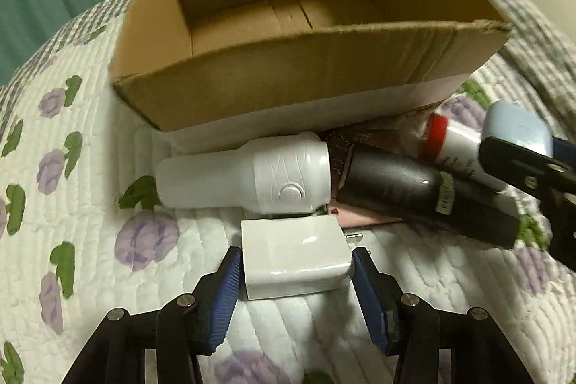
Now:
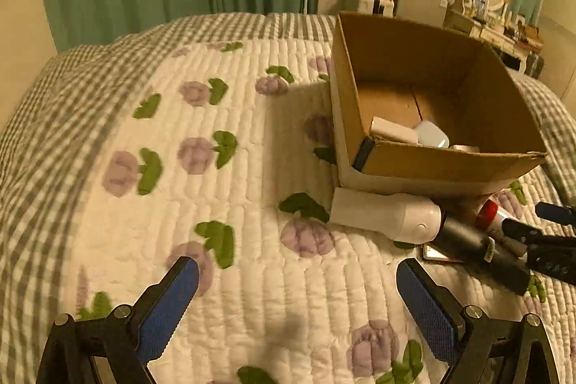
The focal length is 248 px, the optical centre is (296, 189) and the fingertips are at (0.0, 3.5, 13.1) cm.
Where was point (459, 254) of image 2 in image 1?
[393, 210]
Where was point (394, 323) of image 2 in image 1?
[274, 351]
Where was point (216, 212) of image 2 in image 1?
[67, 230]
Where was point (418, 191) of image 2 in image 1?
[293, 127]
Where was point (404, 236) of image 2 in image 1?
[272, 206]
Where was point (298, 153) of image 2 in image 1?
[140, 127]
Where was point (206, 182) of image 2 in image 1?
[59, 198]
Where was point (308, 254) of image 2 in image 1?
[140, 264]
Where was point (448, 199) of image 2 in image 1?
[356, 125]
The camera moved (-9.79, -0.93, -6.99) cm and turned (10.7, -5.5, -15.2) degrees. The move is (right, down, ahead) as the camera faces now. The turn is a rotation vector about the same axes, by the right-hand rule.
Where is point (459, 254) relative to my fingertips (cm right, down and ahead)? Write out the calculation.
Same point in image 1: (393, 210)
Lens distortion: too large to triangulate
Depth by eye ≈ 19.8 cm
Right of the camera ≈ 15.9 cm
Down from the camera ≈ 6.3 cm
From the fingertips = (right, down, depth) − fingertips = (15.9, 6.3, 19.8) − (0.0, 3.5, 13.1) = (15.9, 2.8, 6.7) cm
Would the fingertips close on that exact spot? no
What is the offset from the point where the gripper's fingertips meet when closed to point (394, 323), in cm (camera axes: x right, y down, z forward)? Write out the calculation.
Same point in image 1: (274, 351)
Lens distortion: too large to triangulate
Depth by eye ≈ 15.9 cm
Right of the camera ≈ 7.5 cm
Down from the camera ≈ 10.2 cm
From the fingertips = (right, down, depth) − fingertips = (7.5, 10.2, 15.9) − (0.0, 3.5, 13.1) = (7.5, 6.7, 2.8) cm
Would the fingertips close on that exact spot? no
